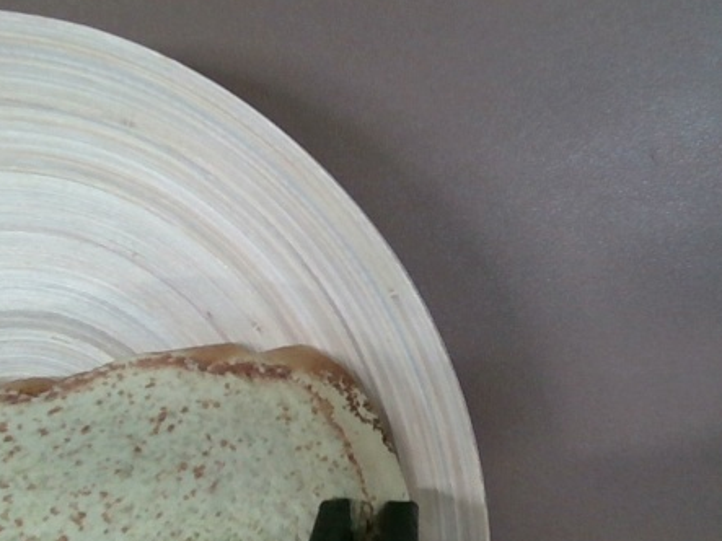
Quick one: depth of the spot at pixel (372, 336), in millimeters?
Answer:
161 mm
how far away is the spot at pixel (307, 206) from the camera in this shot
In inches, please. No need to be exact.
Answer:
6 in
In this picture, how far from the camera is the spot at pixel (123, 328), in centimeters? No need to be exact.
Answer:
19 cm
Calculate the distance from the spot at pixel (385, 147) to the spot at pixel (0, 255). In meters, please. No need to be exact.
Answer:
0.12 m
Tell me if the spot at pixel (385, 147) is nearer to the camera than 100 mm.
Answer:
no
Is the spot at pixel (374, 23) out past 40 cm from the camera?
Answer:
no
